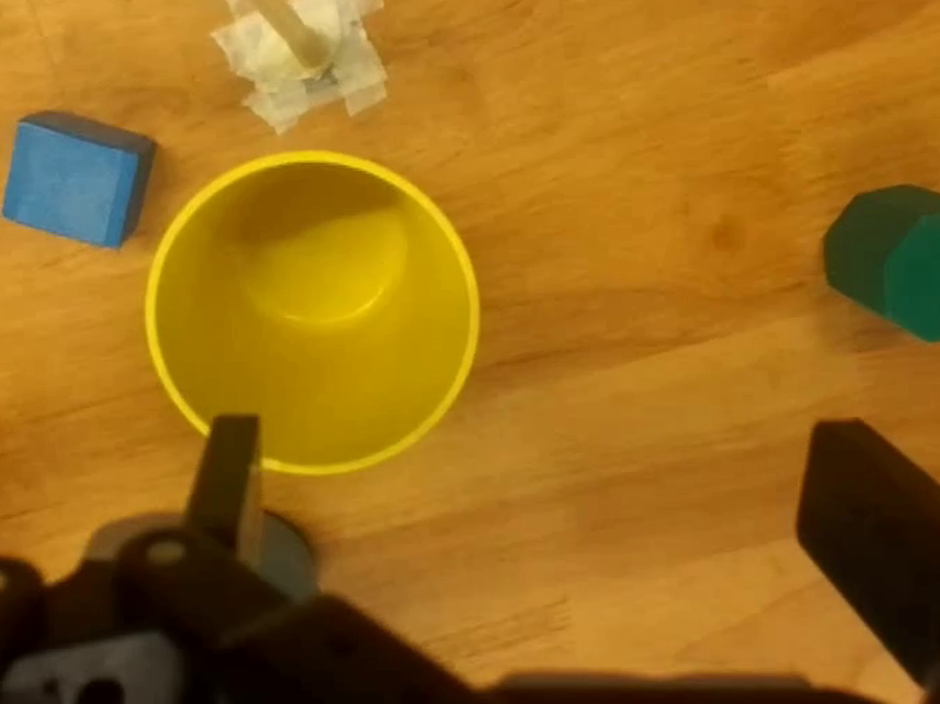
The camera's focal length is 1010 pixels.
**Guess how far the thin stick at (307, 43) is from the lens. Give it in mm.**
279 millimetres

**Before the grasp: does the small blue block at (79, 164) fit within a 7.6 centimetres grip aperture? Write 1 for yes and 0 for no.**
1

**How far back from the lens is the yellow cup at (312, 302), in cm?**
32.0 centimetres

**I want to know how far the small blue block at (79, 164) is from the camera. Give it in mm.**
279 millimetres

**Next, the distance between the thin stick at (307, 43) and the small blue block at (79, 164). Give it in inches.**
2.8 inches

